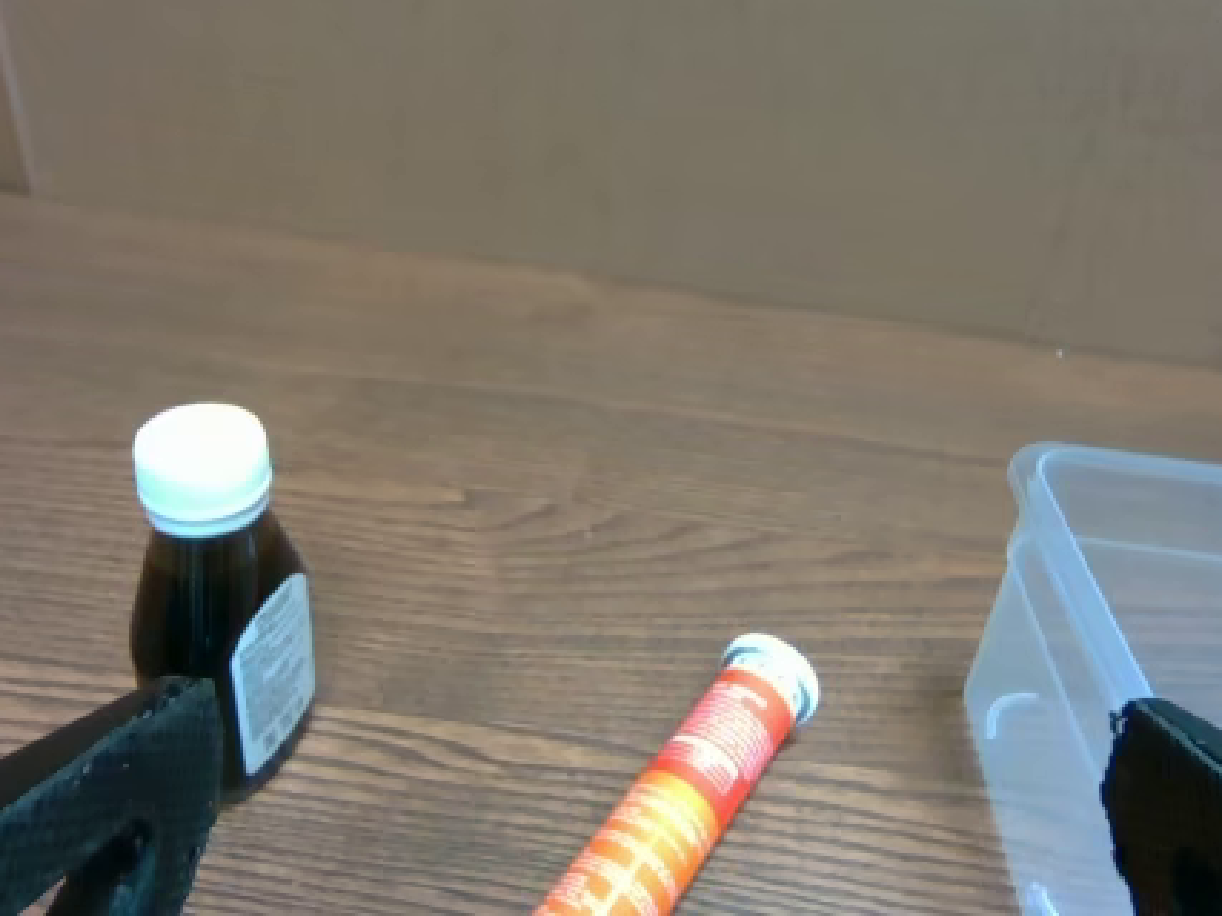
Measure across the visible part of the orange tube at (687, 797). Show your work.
True span ≈ 2.6 cm
Opposite edges: (647, 768), (725, 825)
Span in the image = √((725 − 647)² + (825 − 768)²) = 97 px
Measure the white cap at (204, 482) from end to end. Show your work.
True span ≈ 3.2 cm
Opposite edges: (193, 404), (212, 534)
Span in the image = √((212 − 193)² + (534 − 404)²) = 131 px
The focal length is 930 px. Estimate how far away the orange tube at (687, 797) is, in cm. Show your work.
Depth = focal length × true span ÷ span in the image = 930 × 2.6 ÷ 97 = 24.9 cm
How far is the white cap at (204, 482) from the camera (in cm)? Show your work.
Depth = focal length × true span ÷ span in the image = 930 × 3.2 ÷ 131 = 22.7 cm
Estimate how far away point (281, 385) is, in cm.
45.1
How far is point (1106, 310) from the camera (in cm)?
61.1
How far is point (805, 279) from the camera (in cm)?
61.1
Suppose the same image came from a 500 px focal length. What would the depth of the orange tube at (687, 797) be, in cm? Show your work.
Depth = focal length × true span ÷ span in the image = 500 × 2.6 ÷ 97 = 13.4 cm
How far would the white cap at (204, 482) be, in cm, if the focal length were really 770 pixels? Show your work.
Depth = focal length × true span ÷ span in the image = 770 × 3.2 ÷ 131 = 18.8 cm
